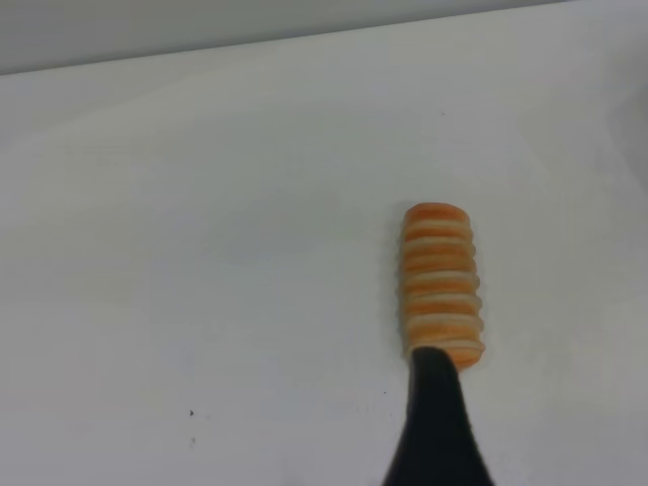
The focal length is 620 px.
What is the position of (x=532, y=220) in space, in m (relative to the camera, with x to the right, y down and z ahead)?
(0.179, -0.027, 0.556)

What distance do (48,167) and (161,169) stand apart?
10.6cm

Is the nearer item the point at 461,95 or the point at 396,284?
the point at 396,284

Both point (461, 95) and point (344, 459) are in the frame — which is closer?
point (344, 459)

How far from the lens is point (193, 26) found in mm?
636

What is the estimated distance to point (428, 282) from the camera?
495 mm

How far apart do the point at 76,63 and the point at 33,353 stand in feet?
1.036

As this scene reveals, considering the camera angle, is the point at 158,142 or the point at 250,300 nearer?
the point at 250,300

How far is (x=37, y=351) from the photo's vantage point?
1.687 feet

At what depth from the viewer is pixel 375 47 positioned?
2.097 ft

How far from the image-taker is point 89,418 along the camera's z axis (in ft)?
1.613

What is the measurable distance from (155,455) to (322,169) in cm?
28.4

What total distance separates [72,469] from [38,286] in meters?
0.159

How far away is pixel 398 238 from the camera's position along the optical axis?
0.551 metres

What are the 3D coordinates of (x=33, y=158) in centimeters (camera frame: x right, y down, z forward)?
(-28.0, -8.7, 59.2)

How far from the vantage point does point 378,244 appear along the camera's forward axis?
549 mm

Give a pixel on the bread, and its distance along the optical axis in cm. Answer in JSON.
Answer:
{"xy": [440, 285], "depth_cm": 49.2}

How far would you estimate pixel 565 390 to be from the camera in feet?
1.621
